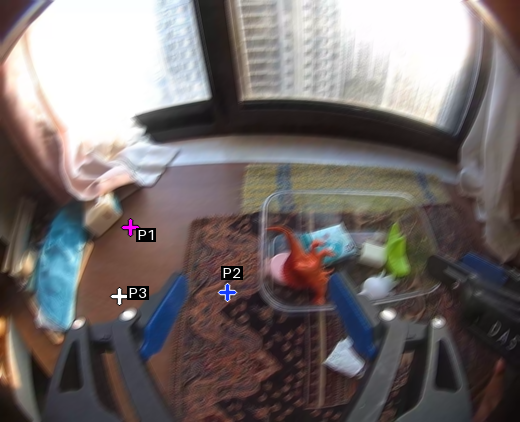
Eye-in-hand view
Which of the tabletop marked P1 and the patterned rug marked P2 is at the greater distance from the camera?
the tabletop
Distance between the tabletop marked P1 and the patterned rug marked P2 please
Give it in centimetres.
roughly 22.5 cm
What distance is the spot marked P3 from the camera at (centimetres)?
roughly 24.8 cm
